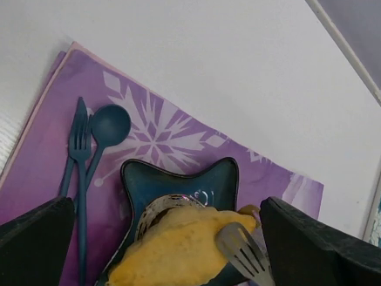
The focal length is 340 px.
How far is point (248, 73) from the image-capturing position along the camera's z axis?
0.48 meters

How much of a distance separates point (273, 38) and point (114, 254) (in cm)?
38.2

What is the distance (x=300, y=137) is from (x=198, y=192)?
0.21m

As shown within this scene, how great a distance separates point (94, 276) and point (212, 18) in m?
0.35

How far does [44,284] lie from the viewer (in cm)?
11.4

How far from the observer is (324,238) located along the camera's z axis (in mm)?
95

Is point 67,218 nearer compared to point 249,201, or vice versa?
point 67,218

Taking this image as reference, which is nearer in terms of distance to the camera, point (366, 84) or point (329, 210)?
point (329, 210)

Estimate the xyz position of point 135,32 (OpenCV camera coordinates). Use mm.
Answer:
(-63, -126, 398)

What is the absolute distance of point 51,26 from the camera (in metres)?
0.35

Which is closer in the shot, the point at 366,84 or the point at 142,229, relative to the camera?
the point at 142,229

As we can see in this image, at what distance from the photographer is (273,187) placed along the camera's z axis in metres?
0.47

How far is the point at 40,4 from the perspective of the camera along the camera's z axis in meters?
0.35

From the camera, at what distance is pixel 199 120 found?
1.399 feet

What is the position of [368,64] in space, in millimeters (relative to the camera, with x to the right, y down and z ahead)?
(326, -144, 640)

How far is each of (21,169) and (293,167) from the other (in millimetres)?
365

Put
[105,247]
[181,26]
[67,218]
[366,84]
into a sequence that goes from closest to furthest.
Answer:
[67,218]
[105,247]
[181,26]
[366,84]

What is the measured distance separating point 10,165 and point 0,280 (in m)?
0.26

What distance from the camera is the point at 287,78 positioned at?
1.713ft

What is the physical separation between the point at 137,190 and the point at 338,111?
394mm

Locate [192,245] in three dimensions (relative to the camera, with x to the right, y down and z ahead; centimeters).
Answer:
(0.2, 10.1, 32.9)

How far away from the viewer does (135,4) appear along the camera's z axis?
404 mm

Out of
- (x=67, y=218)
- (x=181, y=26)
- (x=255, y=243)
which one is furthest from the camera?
(x=181, y=26)
